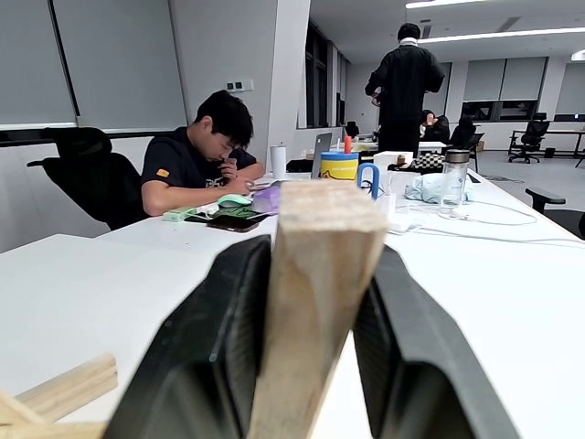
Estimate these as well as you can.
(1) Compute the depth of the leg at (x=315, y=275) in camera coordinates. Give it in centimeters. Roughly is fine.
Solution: 7 centimeters
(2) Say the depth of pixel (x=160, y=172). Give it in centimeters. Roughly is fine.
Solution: 92 centimeters
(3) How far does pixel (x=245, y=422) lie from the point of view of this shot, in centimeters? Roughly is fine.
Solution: 6 centimeters
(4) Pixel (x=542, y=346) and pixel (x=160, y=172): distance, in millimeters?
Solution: 1006 millimeters
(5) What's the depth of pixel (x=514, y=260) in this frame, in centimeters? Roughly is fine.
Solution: 54 centimeters
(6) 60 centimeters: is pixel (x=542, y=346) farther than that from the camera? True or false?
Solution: false
